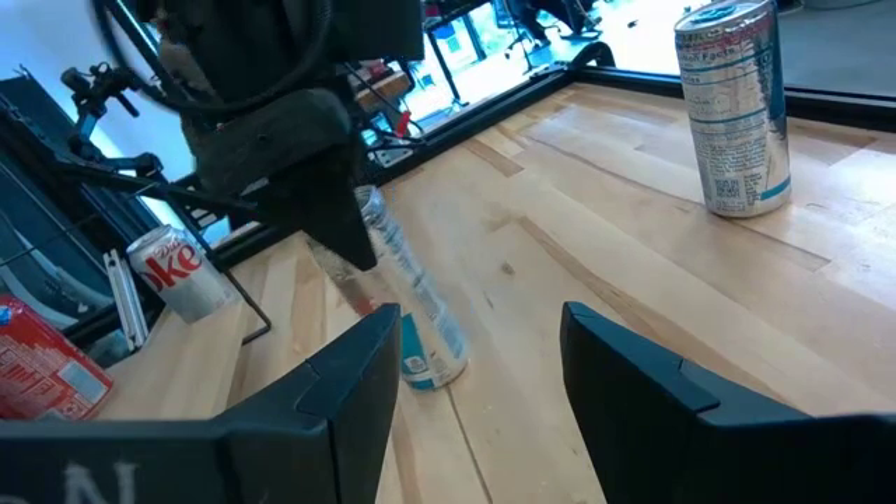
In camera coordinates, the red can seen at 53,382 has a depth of 36.3 cm.
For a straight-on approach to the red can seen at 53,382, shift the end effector 32.9 cm to the left and 17.0 cm down.
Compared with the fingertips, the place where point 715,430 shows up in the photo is lower.
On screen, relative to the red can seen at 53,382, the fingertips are higher.
